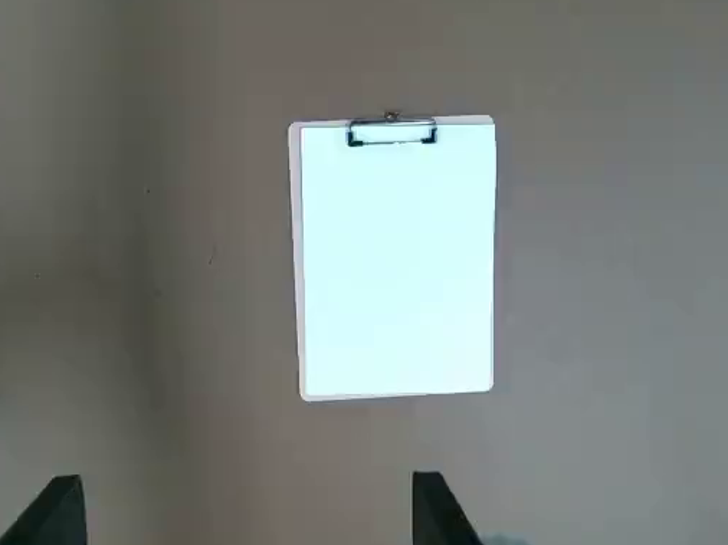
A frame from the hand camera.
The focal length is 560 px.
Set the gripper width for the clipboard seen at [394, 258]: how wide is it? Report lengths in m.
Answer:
0.222
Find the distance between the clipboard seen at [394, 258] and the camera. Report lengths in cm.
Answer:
61.6
